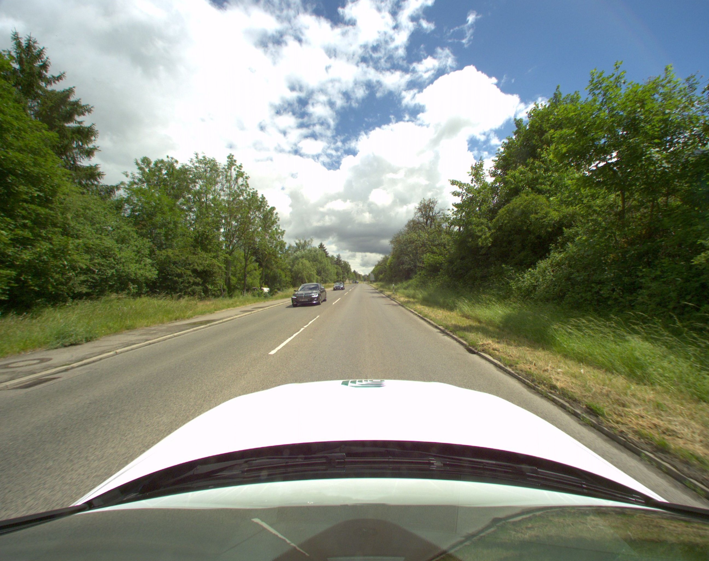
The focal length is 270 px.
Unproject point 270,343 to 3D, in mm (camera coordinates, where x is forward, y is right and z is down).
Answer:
(6727, -2261, 1601)

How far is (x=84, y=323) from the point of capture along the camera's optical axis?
831 cm

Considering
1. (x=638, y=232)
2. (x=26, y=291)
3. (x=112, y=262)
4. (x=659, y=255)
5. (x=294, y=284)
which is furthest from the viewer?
(x=294, y=284)

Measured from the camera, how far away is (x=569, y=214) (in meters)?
12.0

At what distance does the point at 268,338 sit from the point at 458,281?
604 inches

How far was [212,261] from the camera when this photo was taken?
65.8 feet

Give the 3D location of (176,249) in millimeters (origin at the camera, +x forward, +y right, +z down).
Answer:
(18758, -12966, -2016)

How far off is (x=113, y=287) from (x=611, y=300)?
2148 cm

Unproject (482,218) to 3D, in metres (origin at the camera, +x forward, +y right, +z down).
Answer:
(15.17, 7.02, -3.41)

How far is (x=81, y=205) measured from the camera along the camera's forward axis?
443 inches

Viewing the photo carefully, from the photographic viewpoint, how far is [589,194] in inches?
344

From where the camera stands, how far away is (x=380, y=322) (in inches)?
375

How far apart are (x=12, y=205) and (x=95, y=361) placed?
7049 mm

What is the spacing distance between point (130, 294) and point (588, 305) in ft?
68.8

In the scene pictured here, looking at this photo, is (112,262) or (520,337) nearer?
(520,337)

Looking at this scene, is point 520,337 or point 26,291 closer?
point 520,337

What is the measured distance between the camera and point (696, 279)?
5.59 metres

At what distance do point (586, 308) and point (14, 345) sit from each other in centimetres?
1529

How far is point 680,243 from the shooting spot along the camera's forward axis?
5.86m

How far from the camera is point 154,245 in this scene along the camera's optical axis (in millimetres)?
17339

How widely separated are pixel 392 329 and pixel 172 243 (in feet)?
56.5

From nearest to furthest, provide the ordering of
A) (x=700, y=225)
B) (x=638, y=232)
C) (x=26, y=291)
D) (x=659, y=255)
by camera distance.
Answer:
(x=700, y=225), (x=659, y=255), (x=638, y=232), (x=26, y=291)

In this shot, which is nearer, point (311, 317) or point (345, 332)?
point (345, 332)
